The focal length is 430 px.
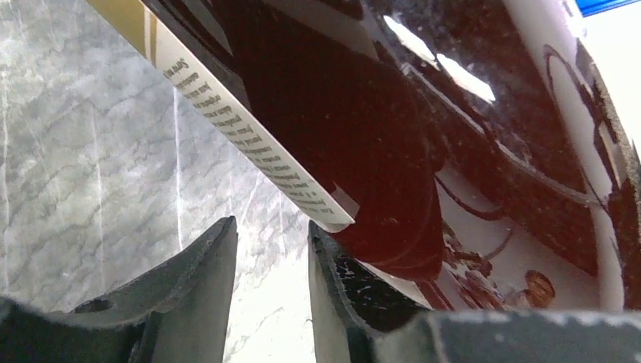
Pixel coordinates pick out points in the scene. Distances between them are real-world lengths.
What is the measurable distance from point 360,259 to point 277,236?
0.165 metres

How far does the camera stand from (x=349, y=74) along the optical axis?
7.6 cm

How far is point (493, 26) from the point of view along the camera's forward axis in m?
0.077

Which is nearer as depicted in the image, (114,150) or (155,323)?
(155,323)

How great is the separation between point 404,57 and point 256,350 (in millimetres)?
201

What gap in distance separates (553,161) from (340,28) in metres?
0.050

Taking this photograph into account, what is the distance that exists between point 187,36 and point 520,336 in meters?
0.062

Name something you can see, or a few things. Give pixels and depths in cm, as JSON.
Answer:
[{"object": "labelled bottle", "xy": [347, 105], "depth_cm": 7.9}]

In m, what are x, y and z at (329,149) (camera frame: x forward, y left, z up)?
(0.082, -0.002, 0.006)

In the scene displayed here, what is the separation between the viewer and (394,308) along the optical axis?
0.077 metres

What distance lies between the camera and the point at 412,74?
0.077 meters

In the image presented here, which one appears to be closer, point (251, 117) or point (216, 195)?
point (251, 117)

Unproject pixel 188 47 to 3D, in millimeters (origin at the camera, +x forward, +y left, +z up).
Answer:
(70, 22, 22)

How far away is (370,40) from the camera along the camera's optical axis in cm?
7.4

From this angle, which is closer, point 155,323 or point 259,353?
point 155,323

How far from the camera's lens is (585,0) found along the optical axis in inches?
10.65

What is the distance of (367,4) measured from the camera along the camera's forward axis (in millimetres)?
71

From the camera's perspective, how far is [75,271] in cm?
16.0
